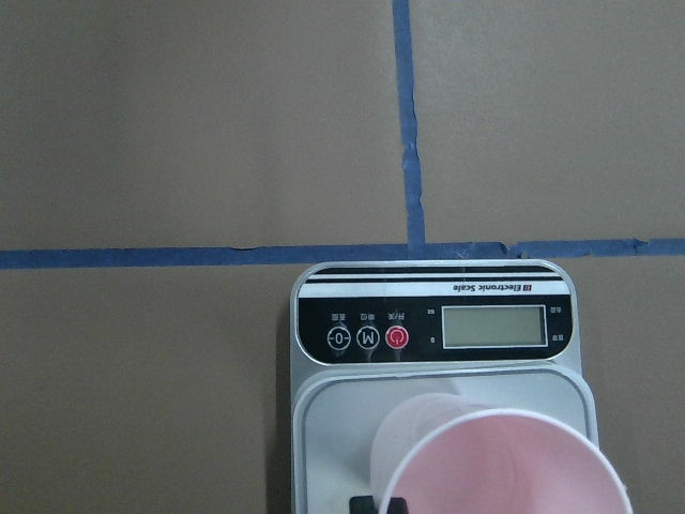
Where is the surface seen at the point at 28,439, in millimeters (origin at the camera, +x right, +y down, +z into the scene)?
(-160, 91, 251)

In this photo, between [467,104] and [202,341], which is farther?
[467,104]

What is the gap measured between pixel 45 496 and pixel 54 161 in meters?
0.17

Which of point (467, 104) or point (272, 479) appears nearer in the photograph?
point (272, 479)

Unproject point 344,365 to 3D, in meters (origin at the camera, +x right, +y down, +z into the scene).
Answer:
(0.001, 0.052, 0.247)

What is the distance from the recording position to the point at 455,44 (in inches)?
11.52

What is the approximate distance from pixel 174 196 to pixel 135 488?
0.15m

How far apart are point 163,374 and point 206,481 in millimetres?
59

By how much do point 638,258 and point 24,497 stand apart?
35.2 centimetres

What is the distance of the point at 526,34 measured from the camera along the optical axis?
0.972 ft

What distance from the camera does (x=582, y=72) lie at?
29.6 centimetres

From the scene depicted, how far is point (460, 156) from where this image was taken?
0.933ft

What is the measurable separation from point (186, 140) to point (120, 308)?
0.320ft

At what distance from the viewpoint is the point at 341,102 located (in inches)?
11.17

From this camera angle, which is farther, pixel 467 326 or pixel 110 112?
pixel 110 112

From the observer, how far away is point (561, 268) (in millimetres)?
280

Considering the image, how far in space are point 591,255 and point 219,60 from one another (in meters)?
0.24

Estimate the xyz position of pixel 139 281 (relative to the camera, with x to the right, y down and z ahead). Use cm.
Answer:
(-10.8, 1.1, 26.4)

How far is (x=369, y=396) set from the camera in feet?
0.76

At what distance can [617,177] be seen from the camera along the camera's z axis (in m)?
0.29

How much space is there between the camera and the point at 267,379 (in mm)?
263
